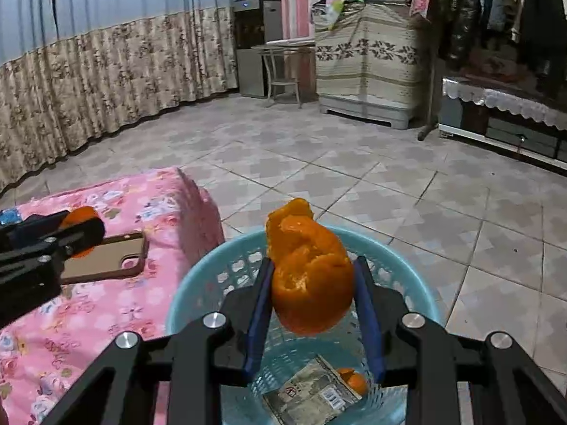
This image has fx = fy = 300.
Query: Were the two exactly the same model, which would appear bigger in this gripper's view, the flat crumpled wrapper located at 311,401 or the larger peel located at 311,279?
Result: The larger peel
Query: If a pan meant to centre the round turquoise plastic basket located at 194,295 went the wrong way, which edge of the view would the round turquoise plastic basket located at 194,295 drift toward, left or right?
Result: Left
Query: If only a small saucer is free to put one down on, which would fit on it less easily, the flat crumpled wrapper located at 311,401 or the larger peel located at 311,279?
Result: The flat crumpled wrapper
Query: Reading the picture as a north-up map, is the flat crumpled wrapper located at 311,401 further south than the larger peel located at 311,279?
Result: Yes
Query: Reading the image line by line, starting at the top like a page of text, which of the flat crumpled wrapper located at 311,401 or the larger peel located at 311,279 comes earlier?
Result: The larger peel
